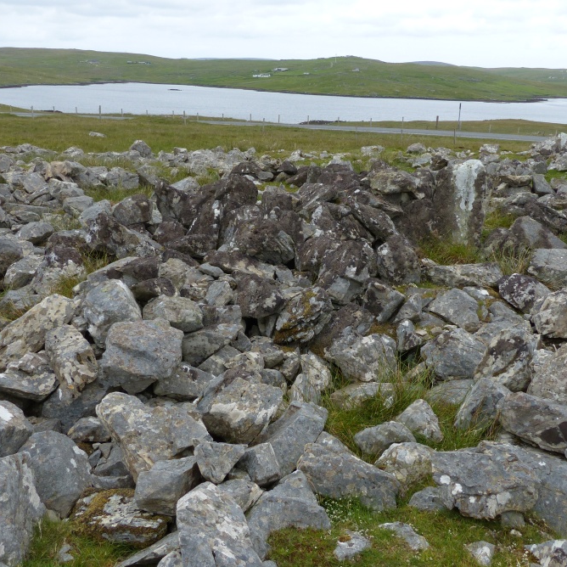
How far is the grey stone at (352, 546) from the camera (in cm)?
436.3
